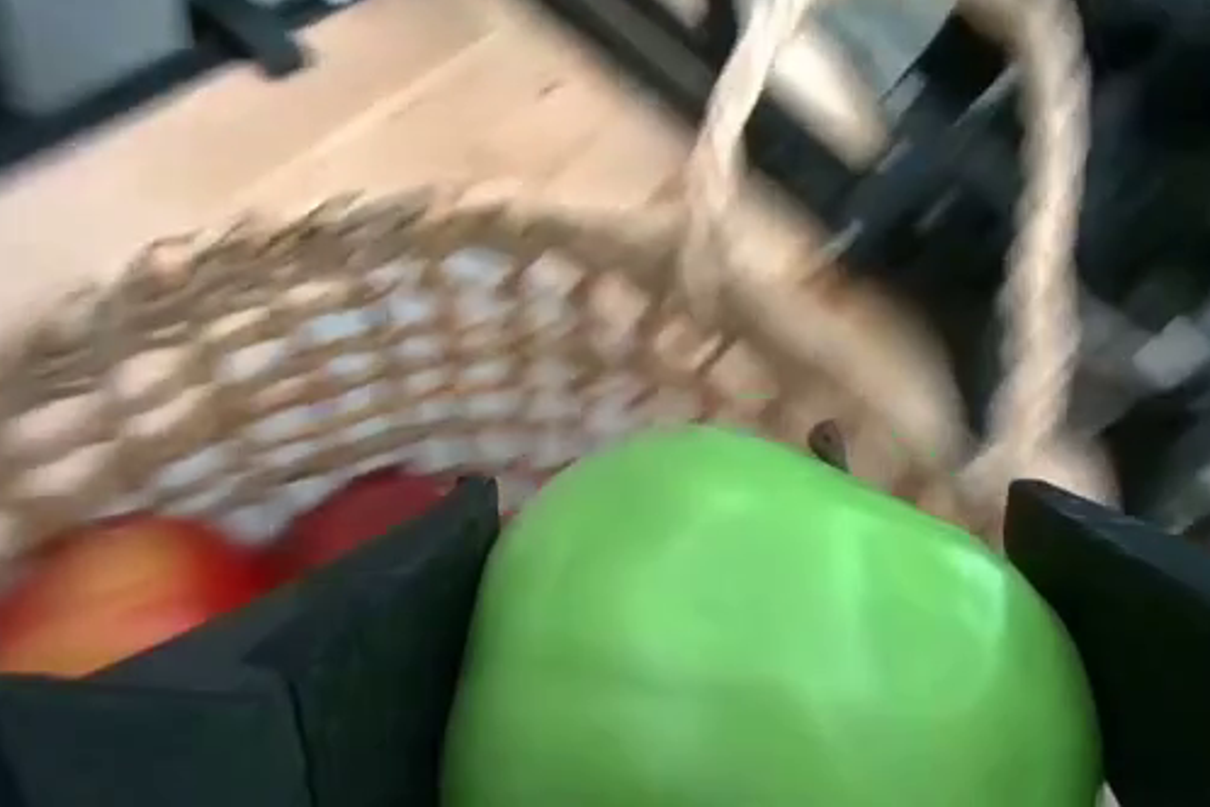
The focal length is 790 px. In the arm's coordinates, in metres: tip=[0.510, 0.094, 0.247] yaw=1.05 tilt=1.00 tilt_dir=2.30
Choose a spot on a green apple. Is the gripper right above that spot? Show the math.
Green apple: at (756, 638)
Going straight down, the gripper lands at: (767, 507)
Gap right in the image ≈ -0.015 m
Gap up in the image ≈ -0.024 m
Image right, in the arm's axes = (cos(yaw), sin(yaw)) = (cos(1.05), sin(1.05)) = (0.498, 0.867)
Image up, in the arm's axes = (-sin(yaw), cos(yaw)) = (-0.867, 0.498)
Move = gap right · image right + gap up · image up = -0.015 · (0.498, 0.867) + (-0.024) · (-0.867, 0.498) = (0.013, -0.025) m
Goal = tip + move = (0.510, 0.094) + (0.013, -0.025) = (0.523, 0.069) m
Length of the move = √(0.013² + (-0.025)²) = 0.028 m
Lined up (within 0.02 m)? 0.028 ≥ 0.02, so no
